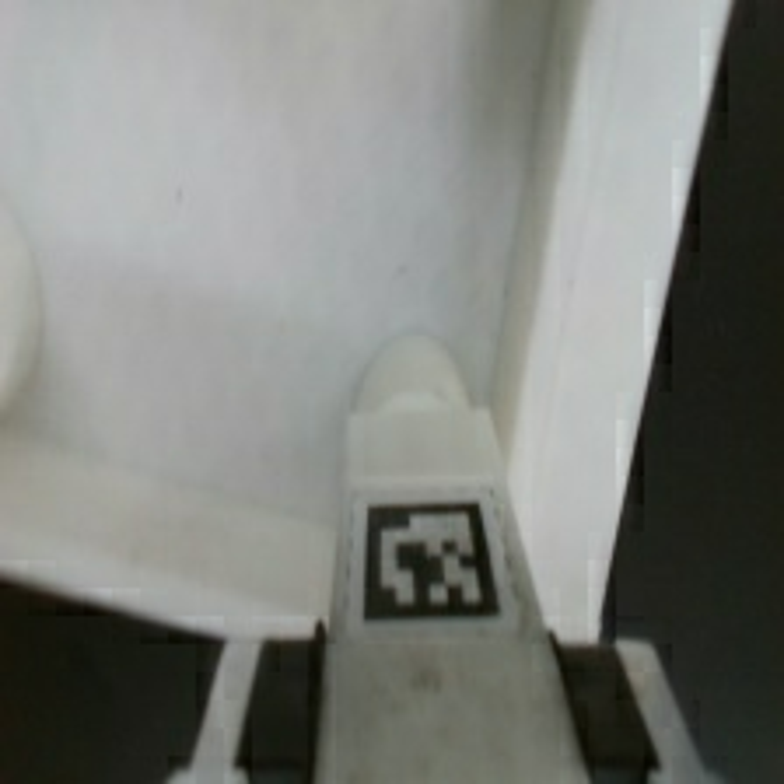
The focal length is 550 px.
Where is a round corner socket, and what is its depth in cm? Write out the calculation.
Location: (414, 372)
Edges: (364, 375), (455, 371)
Span in pixels = √((455 − 364)² + (375 − 371)²) = 91 px
Actual span ≈ 2.4 cm
Depth = focal length × actual span ÷ span in pixels = 550 × 2.4 ÷ 91 = 14.5 cm
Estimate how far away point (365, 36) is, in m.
0.136
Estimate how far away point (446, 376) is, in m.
0.145
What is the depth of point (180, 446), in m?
0.156
